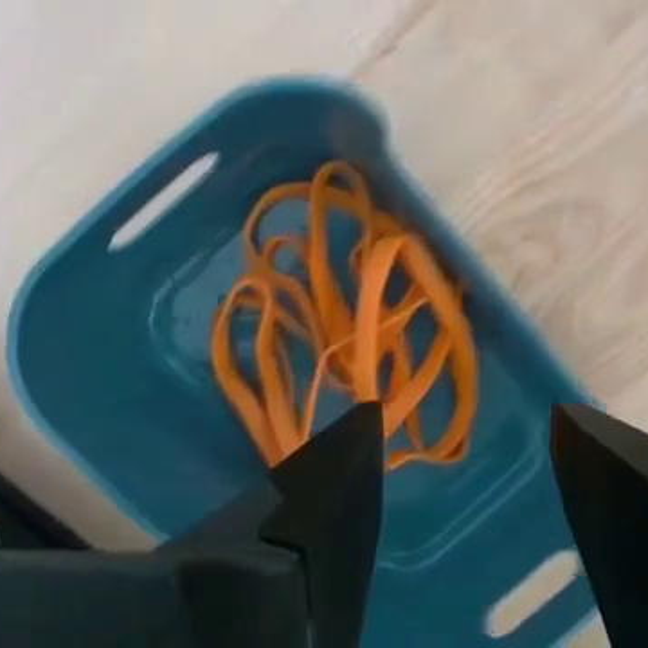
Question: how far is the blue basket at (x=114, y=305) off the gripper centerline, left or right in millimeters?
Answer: 92 to the left

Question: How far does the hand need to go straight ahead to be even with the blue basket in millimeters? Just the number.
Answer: 57

